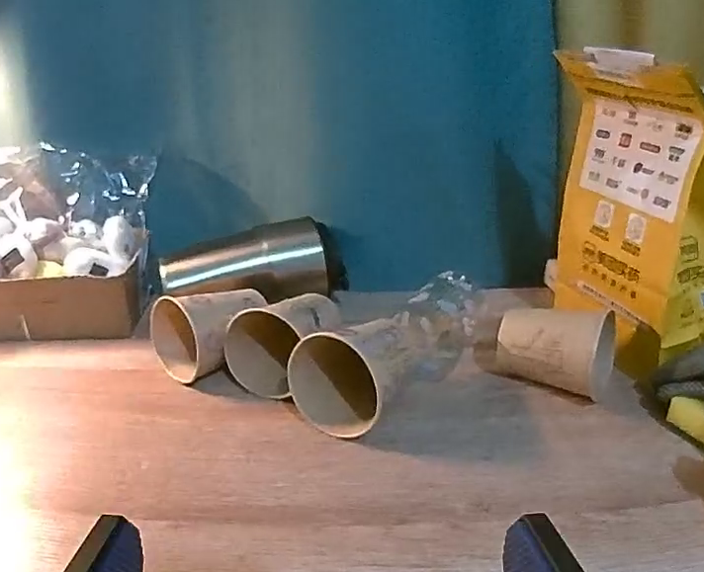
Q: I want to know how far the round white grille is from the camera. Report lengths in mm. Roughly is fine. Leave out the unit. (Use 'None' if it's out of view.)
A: None
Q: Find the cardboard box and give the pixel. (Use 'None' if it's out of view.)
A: (26, 301)
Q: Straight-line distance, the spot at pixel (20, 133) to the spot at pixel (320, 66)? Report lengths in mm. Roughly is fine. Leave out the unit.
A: 324
